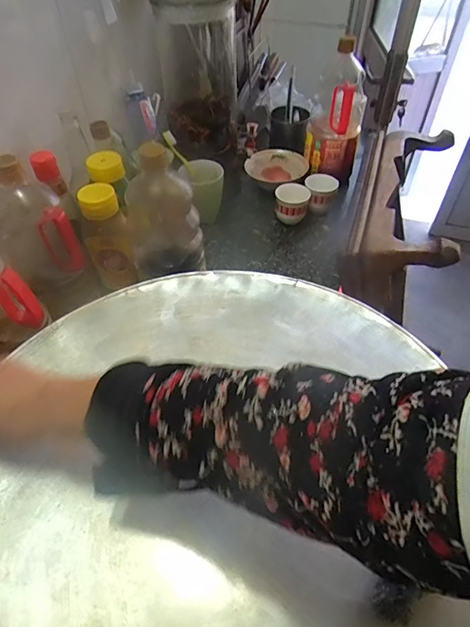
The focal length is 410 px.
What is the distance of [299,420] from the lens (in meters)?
0.227

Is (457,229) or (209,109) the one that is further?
(457,229)

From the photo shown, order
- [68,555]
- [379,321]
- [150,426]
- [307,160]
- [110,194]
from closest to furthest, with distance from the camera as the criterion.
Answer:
[150,426] → [68,555] → [379,321] → [110,194] → [307,160]

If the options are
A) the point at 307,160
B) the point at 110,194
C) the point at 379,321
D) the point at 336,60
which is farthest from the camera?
the point at 307,160

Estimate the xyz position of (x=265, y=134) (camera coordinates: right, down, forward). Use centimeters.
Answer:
(8.6, -50.2, 114.7)

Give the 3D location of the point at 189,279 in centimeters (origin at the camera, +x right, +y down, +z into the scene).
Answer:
(-6.7, -5.0, 59.9)

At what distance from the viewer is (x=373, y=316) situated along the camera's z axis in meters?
0.536

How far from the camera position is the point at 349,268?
751 millimetres

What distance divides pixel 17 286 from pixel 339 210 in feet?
2.417

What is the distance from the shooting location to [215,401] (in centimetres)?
25.3

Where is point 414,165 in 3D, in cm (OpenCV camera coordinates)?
(105.6, -87.0, 240.6)

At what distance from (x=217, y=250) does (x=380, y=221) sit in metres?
0.326

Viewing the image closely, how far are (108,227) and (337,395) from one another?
0.492m

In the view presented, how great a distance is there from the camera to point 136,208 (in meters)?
0.607

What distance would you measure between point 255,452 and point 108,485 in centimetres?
18.4

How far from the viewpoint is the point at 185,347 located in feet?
1.705

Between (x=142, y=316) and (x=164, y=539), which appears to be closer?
(x=164, y=539)

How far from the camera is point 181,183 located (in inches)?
22.27

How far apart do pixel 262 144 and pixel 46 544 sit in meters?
1.080

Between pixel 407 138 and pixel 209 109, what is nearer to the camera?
pixel 209 109

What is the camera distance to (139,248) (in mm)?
615

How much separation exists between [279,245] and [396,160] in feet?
1.219

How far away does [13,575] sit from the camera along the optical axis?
1.167 feet
